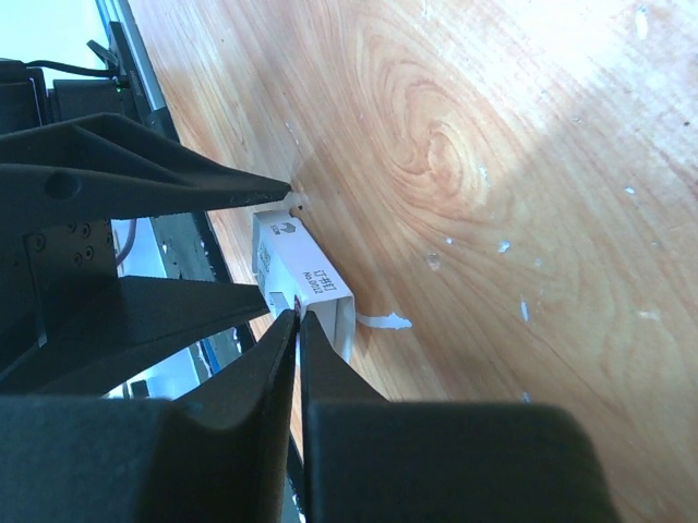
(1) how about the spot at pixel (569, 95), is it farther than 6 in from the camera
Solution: nope
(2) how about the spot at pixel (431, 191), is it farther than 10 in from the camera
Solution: nope
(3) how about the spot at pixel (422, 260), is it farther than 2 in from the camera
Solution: yep
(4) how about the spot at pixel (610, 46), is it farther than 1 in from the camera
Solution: yep
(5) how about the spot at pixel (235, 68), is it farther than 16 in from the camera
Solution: nope
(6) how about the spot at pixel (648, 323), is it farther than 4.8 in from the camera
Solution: nope
